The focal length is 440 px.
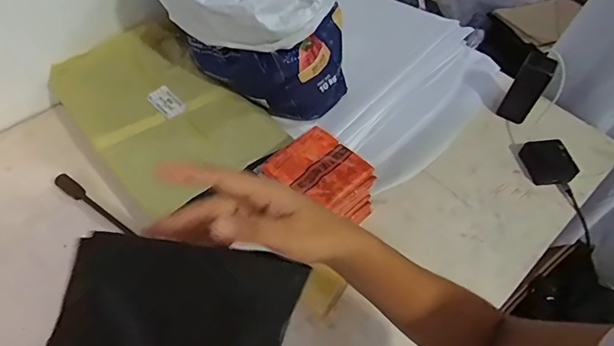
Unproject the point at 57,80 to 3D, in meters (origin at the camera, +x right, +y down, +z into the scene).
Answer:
(-0.437, -0.162, 0.763)

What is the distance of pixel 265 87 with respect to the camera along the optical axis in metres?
0.753

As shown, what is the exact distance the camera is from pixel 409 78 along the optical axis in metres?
1.105

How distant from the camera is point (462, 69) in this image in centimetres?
101.7

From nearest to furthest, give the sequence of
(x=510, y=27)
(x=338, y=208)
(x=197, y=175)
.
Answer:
(x=197, y=175) < (x=338, y=208) < (x=510, y=27)

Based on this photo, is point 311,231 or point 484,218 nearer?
point 311,231

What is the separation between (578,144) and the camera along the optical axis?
83.6 cm

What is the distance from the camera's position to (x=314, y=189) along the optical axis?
63.1 cm

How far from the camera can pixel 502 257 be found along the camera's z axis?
0.689 metres

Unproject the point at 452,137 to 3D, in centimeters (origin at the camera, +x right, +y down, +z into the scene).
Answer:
(27.2, -6.5, 81.2)

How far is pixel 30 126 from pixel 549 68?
36.69 inches

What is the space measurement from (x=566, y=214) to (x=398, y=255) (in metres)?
0.511

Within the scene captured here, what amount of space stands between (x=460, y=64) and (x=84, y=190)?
82.5 centimetres

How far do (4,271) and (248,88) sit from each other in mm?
467

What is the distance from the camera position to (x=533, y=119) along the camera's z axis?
859 millimetres

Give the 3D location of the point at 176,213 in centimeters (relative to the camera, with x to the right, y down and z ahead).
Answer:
(-8.9, 2.8, 29.9)

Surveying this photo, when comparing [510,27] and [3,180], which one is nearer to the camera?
[3,180]

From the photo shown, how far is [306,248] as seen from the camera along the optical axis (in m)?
0.309

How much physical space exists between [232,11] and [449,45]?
0.567 meters

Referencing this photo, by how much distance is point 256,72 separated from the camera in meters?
0.719

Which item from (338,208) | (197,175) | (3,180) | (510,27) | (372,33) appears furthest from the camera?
(510,27)

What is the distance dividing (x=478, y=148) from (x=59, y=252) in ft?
2.404

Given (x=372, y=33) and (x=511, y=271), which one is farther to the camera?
(x=372, y=33)
